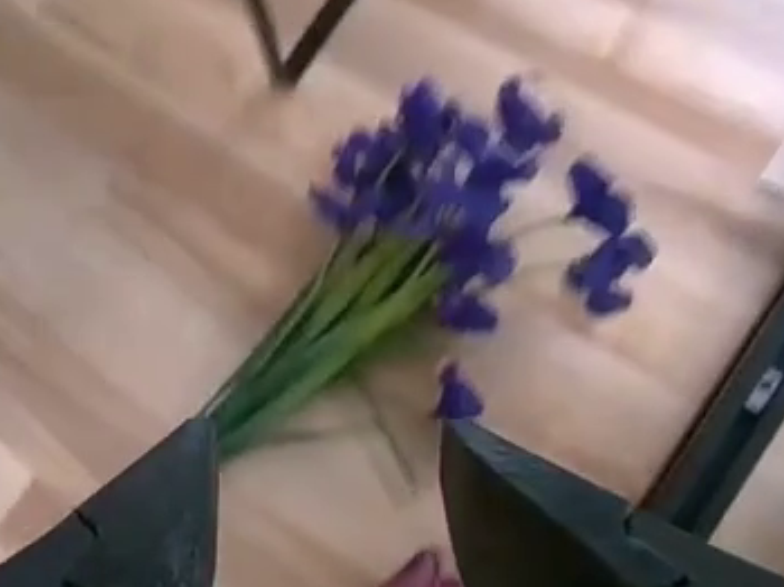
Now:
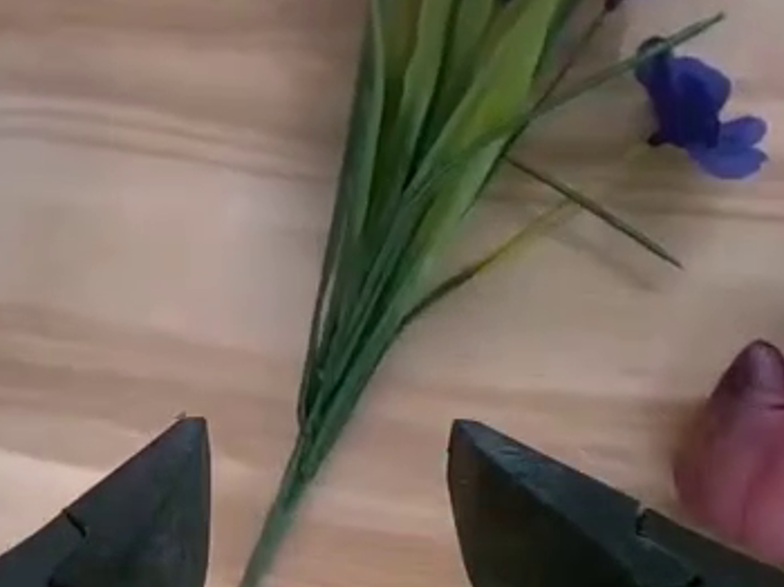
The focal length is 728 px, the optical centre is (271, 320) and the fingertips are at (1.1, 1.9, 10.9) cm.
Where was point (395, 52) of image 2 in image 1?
[324, 288]
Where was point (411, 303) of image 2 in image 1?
[265, 432]
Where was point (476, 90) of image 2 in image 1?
[351, 322]
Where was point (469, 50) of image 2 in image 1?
[361, 308]
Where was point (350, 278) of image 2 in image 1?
[241, 392]
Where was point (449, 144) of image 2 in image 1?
[327, 343]
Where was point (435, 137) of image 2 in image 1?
[322, 337]
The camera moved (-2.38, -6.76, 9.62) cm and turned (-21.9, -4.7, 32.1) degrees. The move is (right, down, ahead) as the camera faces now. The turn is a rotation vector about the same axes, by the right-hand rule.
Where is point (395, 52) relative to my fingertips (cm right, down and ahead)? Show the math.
In image 1: (324, 288)
Lens distortion: small
Without the rotation = (324, 288) rotated by (21.9, 4.7, -32.1) degrees = (280, -41)
Shift in x = 280 - 395 = -115 px
Pixels from centre = 280 - 271 = 9 px
Depth = (focal length · move right - pixels from centre · move ahead) / shift = (728 · (-2.38) - 9 · 9.62) / (-115) = (-1732.64 - 86.58) / (-115) = -1819.22 / (-115) = 15.8 cm
Right of the camera = (x - centre x) · depth / focal length = (395 - 271) · 15.8 / 728 = 2.7 cm
Down from the camera = (y - centre y) · depth / focal length = (52 - 320) · 15.8 / 728 = -5.8 cm
Offset = (right, down, depth) - fingertips = (2.7, -5.8, 15.8) - (1.1, 1.9, 10.9) = (1.6, -7.7, 4.9) cm
Between the fingers? no
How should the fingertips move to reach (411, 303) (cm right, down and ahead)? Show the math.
In image 1: (265, 432)
Lens distortion: small
Without the rotation = (265, 432) rotated by (21.9, 4.7, -32.1) degrees = (307, 133)
Shift in y = 133 - 303 = -170 px
Pixels from centre = 133 - 320 = -187 px
Depth = (focal length · move down - pixels from centre · move ahead) / shift = (728 · (-6.76) - (-187) · 9.62) / (-170) = (-4921.28 - (-1798.94)) / (-170) = -3122.34 / (-170) = 18.4 cm
Right of the camera = (x - centre x) · depth / focal length = (411 - 271) · 18.4 / 728 = 3.5 cm
Down from the camera = (y - centre y) · depth / focal length = (303 - 320) · 18.4 / 728 = -0.4 cm
Offset = (right, down, depth) - fingertips = (3.5, -0.4, 18.4) - (1.1, 1.9, 10.9) = (2.4, -2.3, 7.5) cm
Between the fingers? no
